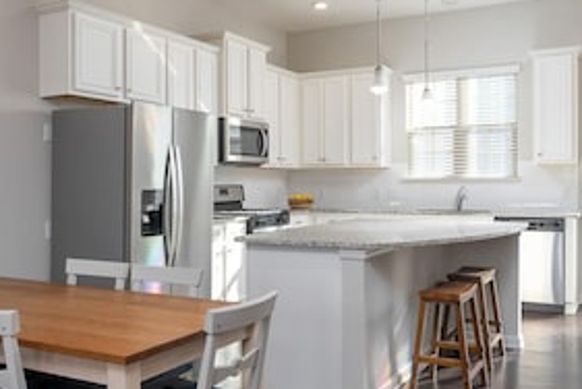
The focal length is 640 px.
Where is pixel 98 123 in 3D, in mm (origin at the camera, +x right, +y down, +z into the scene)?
(-1275, -479, 4230)

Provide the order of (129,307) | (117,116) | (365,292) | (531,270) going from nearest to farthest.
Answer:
(129,307) → (365,292) → (117,116) → (531,270)

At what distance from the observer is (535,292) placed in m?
5.82

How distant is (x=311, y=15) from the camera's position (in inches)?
265

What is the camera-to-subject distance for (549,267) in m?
5.74

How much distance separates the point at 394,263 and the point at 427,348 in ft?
2.51

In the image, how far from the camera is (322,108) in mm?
6970

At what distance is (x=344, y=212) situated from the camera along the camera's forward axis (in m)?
6.64

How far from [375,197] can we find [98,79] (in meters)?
3.57

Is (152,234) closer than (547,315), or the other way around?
(152,234)

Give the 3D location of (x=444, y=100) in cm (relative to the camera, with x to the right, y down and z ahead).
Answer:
(160, -99, 664)

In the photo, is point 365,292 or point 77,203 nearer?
point 365,292

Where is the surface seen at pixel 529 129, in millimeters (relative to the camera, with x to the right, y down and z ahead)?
(2336, -647, 6253)

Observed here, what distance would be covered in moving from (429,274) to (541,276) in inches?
79.5

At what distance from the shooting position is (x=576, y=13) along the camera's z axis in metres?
6.00

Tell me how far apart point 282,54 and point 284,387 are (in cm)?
474

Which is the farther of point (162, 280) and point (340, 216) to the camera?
point (340, 216)

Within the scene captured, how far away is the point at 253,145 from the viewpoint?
6.08m

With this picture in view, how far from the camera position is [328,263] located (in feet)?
11.1

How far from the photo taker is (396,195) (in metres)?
6.91

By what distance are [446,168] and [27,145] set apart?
4.15 meters

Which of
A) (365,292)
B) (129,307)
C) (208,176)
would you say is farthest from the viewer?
(208,176)

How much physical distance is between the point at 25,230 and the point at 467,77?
444 centimetres
